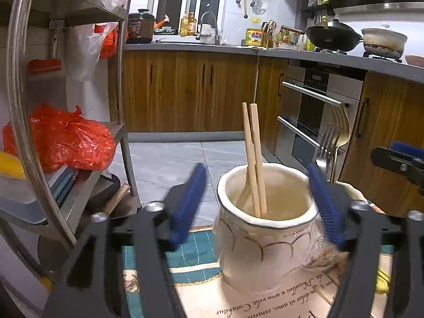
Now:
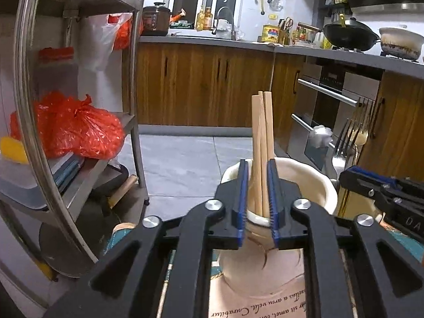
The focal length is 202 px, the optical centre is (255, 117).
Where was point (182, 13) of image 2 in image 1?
[166, 19]
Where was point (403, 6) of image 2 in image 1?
[386, 5]
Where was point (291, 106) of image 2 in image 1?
[276, 108]
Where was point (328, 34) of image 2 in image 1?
[311, 36]
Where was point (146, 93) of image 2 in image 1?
[133, 101]
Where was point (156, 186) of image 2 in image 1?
[149, 194]
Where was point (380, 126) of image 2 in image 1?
[365, 124]
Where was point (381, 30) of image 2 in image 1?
[364, 31]
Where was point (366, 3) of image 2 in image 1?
[349, 4]
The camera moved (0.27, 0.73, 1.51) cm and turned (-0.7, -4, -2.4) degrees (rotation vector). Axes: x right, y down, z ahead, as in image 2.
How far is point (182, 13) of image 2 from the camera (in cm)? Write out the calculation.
Match in image 1: (166, 19)
Lens distortion: too large to triangulate
Estimated depth ≈ 176.8 cm
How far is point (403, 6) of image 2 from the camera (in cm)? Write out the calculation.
Match in image 1: (386, 5)
Lens distortion: too large to triangulate
Estimated depth ≈ 84.3 cm
